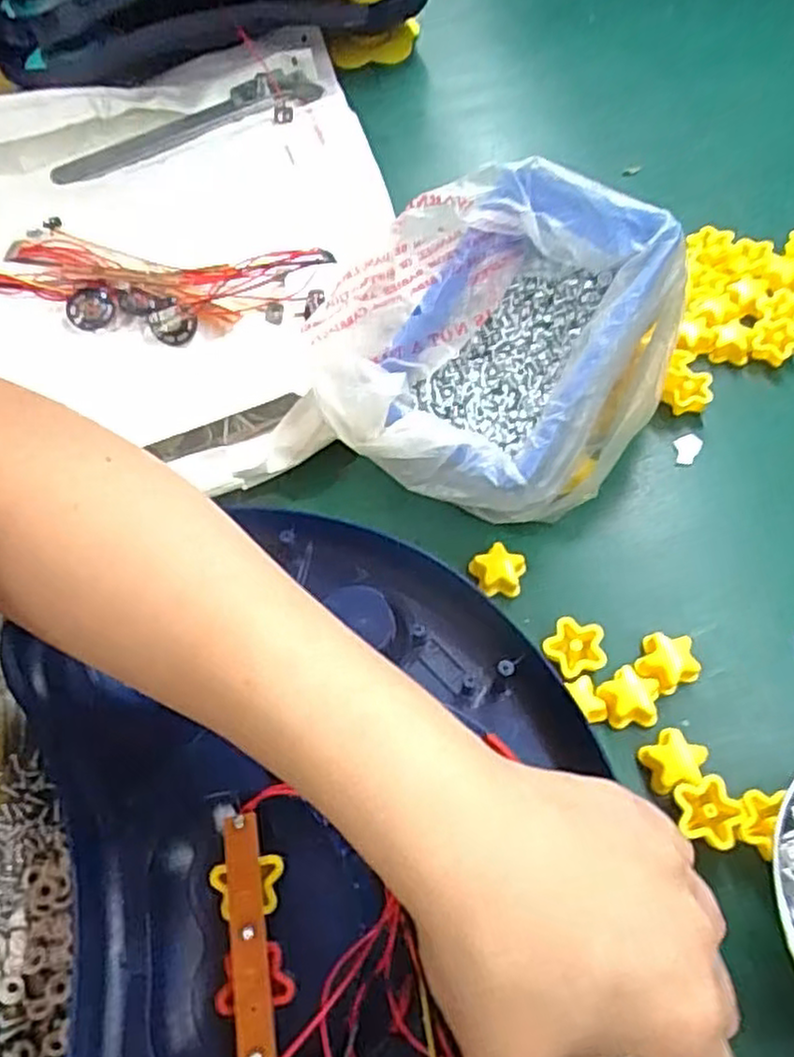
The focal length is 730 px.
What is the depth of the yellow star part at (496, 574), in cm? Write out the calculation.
Opposite edges: (467, 569), (526, 569)
Actual size ≈ 2.9 cm
Apparent size = 526 - 467 = 59 px
Depth = focal length × actual size / apparent size = 730 × 2.9 / 59 = 35.9 cm
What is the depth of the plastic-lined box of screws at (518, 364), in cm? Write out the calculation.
Opposite edges: (306, 332), (678, 330)
Actual size ≈ 18.6 cm
Apparent size = √((678 - 306)² + (332 - 330)²) = 372 px
Depth = focal length × actual size / apparent size = 730 × 18.6 / 372 = 36.5 cm
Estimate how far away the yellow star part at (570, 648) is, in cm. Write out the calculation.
Opposite edges: (541, 649), (603, 649)
Actual size ≈ 2.8 cm
Apparent size = 603 - 541 = 62 px
Depth = focal length × actual size / apparent size = 730 × 2.8 / 62 = 33.0 cm
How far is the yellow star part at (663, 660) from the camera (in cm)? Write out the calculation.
Opposite edges: (632, 666), (701, 666)
Actual size ≈ 3.1 cm
Apparent size = 701 - 632 = 69 px
Depth = focal length × actual size / apparent size = 730 × 3.1 / 69 = 32.8 cm
